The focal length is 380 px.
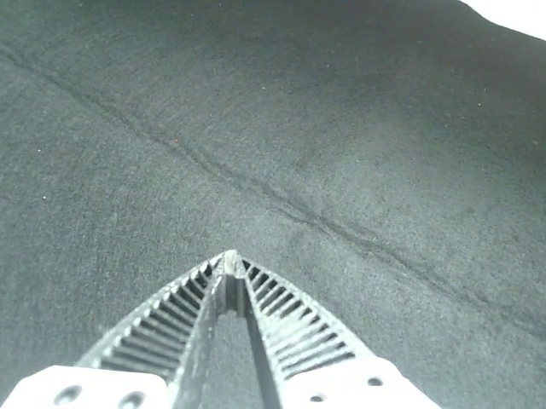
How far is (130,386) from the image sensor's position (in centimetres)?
7.3

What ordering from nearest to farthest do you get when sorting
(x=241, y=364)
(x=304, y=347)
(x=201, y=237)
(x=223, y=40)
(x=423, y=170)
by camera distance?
(x=304, y=347), (x=241, y=364), (x=201, y=237), (x=423, y=170), (x=223, y=40)

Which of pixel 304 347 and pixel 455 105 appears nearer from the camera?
pixel 304 347

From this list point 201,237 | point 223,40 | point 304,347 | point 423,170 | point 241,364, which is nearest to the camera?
point 304,347

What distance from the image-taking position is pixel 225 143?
0.24 meters

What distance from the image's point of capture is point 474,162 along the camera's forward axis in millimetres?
255

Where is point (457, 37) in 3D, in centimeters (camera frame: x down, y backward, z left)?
(-14.2, -33.1, -15.8)

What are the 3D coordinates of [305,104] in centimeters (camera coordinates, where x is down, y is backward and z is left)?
(-7.0, -27.0, -2.3)

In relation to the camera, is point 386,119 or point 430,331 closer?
point 430,331

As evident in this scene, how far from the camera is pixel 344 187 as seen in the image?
23.3 cm

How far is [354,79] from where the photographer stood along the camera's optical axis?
289mm

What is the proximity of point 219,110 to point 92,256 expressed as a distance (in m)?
0.12

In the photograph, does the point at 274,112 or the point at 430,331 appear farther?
the point at 274,112

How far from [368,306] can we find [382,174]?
0.09 m

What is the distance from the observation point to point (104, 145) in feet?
0.76

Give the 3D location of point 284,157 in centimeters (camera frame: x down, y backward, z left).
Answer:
(-2.9, -24.2, -0.7)

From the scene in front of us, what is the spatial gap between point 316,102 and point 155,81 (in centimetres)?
11.2

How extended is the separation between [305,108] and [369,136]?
0.05m

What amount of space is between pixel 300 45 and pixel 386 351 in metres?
0.23

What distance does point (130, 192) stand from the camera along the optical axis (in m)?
0.22

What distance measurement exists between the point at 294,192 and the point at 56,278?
0.430ft

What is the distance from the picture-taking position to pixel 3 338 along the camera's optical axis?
168mm

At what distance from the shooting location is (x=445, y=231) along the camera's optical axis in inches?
8.79
